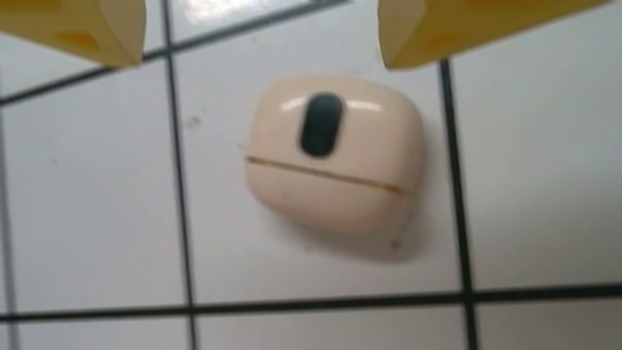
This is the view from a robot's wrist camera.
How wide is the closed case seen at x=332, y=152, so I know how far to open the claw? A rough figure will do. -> 5 cm
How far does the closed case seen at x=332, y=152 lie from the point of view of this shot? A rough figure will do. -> 15 cm
